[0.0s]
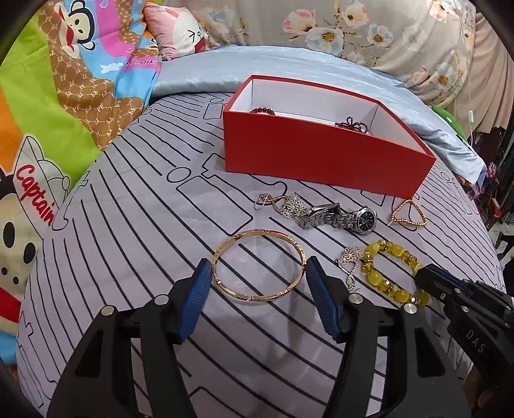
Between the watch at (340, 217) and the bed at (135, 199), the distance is one hundred ninety-two millimetres.
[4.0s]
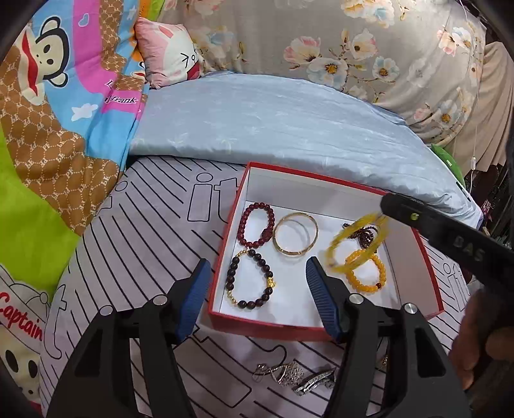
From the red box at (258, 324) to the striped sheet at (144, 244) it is one hundred sixty-five millimetres.
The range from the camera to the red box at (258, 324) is one hundred eight millimetres.
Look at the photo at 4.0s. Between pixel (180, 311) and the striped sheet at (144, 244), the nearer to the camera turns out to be pixel (180, 311).
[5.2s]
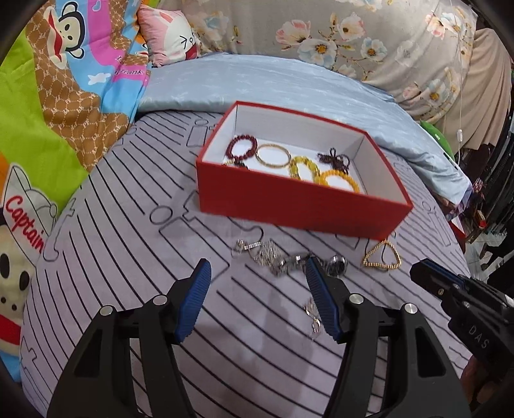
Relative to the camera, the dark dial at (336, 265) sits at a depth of one hundred seventy-four millimetres.
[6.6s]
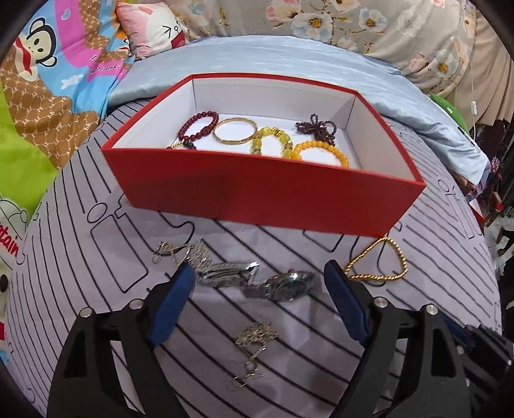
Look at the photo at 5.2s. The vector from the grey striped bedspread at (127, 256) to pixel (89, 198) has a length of one hundred fourteen millimetres.
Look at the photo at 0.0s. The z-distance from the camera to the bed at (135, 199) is one hundred sixty-six millimetres.
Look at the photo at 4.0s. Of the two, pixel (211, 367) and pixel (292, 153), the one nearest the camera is pixel (211, 367).
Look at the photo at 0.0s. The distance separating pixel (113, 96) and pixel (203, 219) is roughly three hundred eighty-two millimetres.
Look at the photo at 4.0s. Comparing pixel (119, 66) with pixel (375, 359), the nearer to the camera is pixel (375, 359).
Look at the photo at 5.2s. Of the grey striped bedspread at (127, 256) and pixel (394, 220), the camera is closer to the grey striped bedspread at (127, 256).
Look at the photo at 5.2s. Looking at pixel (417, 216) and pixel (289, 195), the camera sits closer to pixel (289, 195).
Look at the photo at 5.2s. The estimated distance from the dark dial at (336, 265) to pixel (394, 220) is eighty-nine millimetres.
